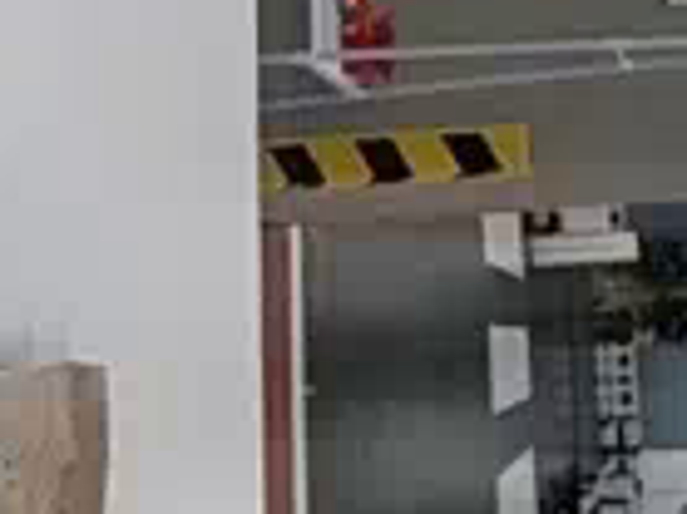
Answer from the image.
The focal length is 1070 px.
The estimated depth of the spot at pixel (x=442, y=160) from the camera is 2.2 meters.
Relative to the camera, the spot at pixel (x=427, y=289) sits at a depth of 5.0 meters.
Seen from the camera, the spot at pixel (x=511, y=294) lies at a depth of 7.9 meters.
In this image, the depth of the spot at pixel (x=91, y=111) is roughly 0.5 meters.
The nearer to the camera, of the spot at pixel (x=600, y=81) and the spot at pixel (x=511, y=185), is the spot at pixel (x=600, y=81).
